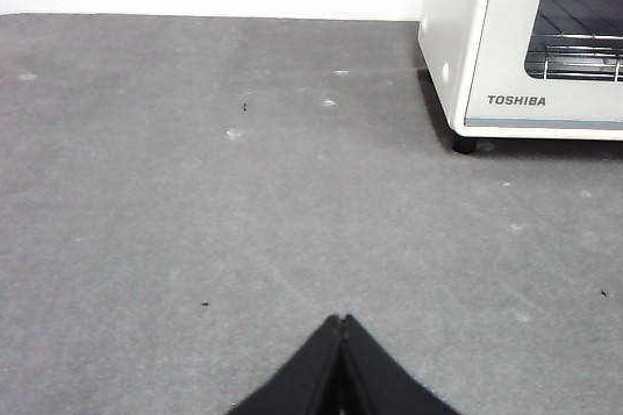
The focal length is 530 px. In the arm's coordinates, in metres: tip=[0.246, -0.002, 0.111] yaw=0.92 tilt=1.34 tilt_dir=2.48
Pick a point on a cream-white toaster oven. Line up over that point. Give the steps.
Cream-white toaster oven: pixel (561, 42)
Where the gripper would land: below the image
Error right in the image ≈ 0.143 m
Error up in the image ≈ 0.269 m
Image right, in the arm's axes = (cos(yaw), sin(yaw)) = (cos(0.92), sin(0.92)) = (0.606, 0.796)
Image up, in the arm's axes = (-sin(yaw), cos(yaw)) = (-0.796, 0.606)
Move = error right × image right + error up × image up = 0.143 × (0.606, 0.796) + 0.269 × (-0.796, 0.606) = (-0.127, 0.277) m
Target = tip + move = (0.246, -0.002) + (-0.127, 0.277) = (0.119, 0.275) m
Distance to move = √((-0.127)² + 0.277²) = 0.305 m
Lined up already (within 0.02 m)? 0.305 ≥ 0.02, so no
